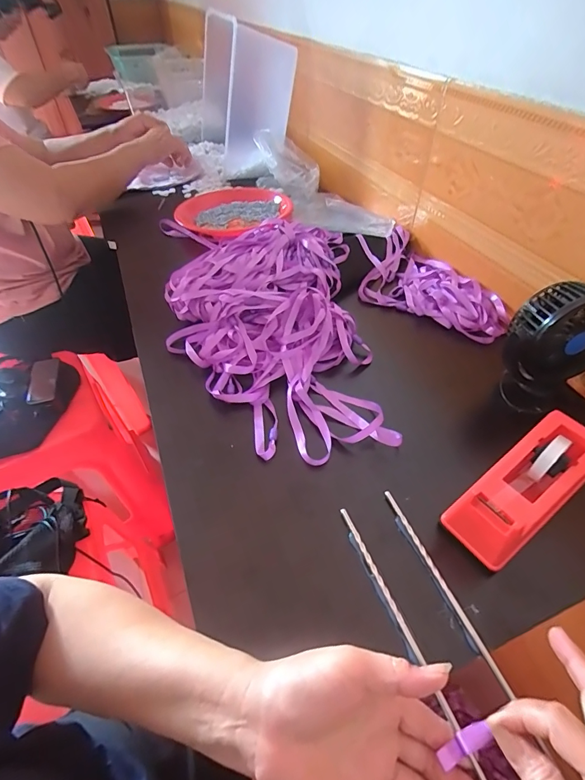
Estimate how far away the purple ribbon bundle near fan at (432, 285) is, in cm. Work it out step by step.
Opposite edges: (366, 256), (505, 306)
True span ≈ 23.2 cm
Span in pixels = √((505 − 366)² + (306 − 256)²) = 148 px
Focal length ≈ 400 px
Depth = focal length × true span ÷ span in pixels = 400 × 23.2 ÷ 148 = 62.7 cm
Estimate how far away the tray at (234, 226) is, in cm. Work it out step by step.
Opposite edges: (178, 224), (291, 200)
True span ≈ 24.0 cm
Span in pixels = √((291 − 178)² + (224 − 200)²) = 116 px
Depth = focal length × true span ÷ span in pixels = 400 × 24.0 ÷ 116 = 82.8 cm
